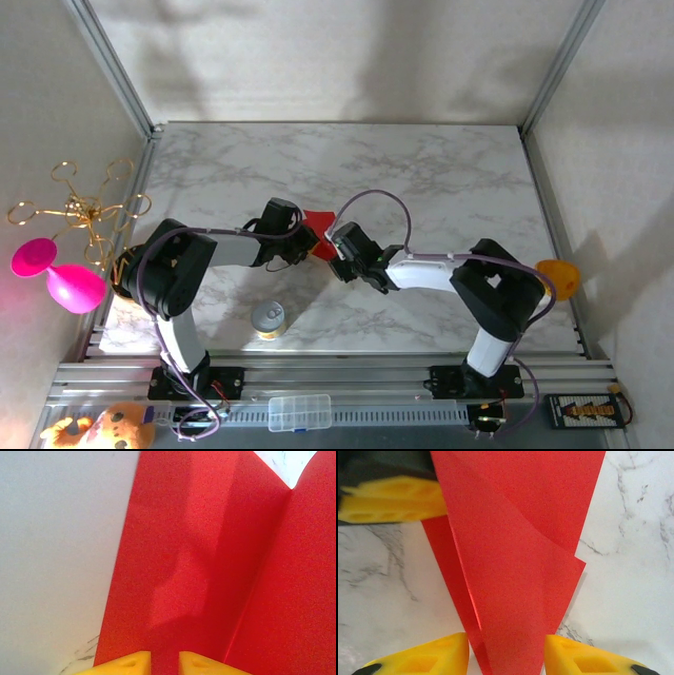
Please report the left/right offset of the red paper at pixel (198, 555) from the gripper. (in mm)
right by 12
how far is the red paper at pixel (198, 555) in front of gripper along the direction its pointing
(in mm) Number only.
12
